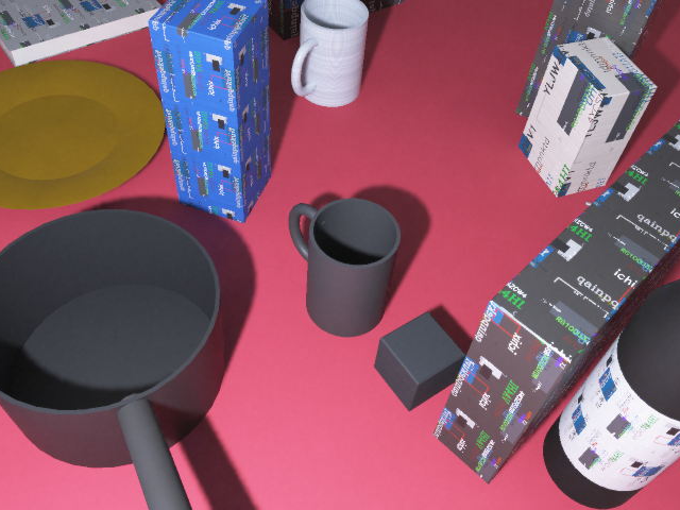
farther of the box at (584,115) and the block at (419,360) ... box
the box at (584,115) to the pot at (102,341) straight line (m) ... 0.473
nearer of the spot at pixel (514,62) and the spot at pixel (301,373) ... spot at pixel (301,373)
the mug at (349,241) camera depth (m) ... 0.584
front-most of the pot at (102,341), the spot at pixel (343,31) ... pot at (102,341)
the mug at (349,241) to the block at (419,360) dist (m) ... 0.127
